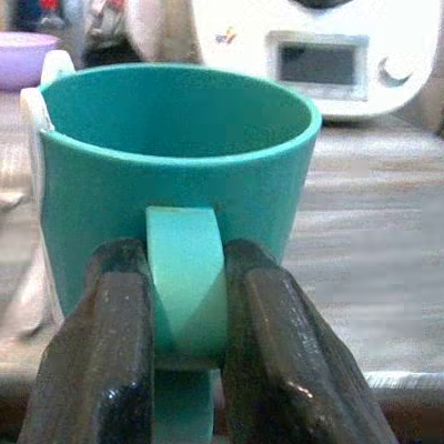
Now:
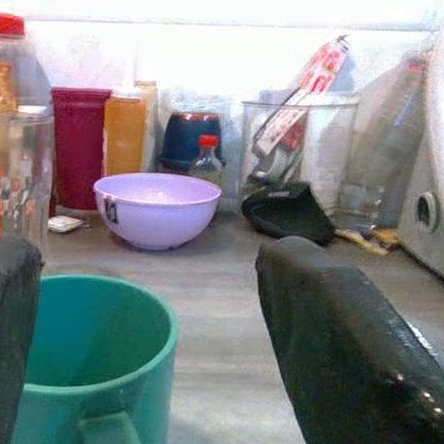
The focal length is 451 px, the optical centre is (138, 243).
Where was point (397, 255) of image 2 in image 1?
hidden
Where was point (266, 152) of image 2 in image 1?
[98, 11]
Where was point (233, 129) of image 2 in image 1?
out of view
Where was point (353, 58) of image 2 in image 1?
out of view
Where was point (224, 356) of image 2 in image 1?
hidden
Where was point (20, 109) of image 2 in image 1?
out of view
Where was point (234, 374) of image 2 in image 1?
hidden
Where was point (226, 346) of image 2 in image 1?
hidden
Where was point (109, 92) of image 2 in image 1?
out of view
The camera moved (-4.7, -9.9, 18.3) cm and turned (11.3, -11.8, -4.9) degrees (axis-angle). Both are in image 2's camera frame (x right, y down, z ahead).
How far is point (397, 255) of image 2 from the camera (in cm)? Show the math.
In image 1: hidden, so can't triangulate
Depth ≈ 49.4 cm
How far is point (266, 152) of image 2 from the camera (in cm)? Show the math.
In image 1: (98, 11)
Lens distortion: small
With the camera's turn undone = (98, 11) rotated by (-11.3, 11.8, 4.9) degrees = (206, 115)
Shift in x = 206 − 266 = -60 px
Pixels from centre = 206 − 138 = 68 px
Depth = (focal length × move right − pixels from centre × move ahead) ÷ shift = (451 × (-4.7) − 68 × 18.3) ÷ (-60) = (-2119.7 − 1244.4) ÷ (-60) = -3364.1 ÷ (-60) = 56.1 cm
